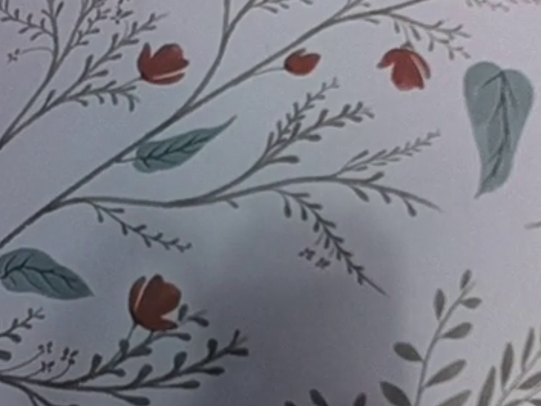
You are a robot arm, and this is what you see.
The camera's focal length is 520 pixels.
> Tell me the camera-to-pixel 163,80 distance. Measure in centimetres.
11.4 centimetres
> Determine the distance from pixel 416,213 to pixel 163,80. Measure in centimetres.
6.3 centimetres
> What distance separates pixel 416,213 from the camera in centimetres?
11.2 centimetres
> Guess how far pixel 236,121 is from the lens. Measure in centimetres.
11.3 centimetres
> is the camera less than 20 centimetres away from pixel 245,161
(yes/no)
yes
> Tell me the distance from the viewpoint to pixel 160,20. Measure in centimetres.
11.6 centimetres
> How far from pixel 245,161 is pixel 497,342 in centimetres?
7.0 centimetres
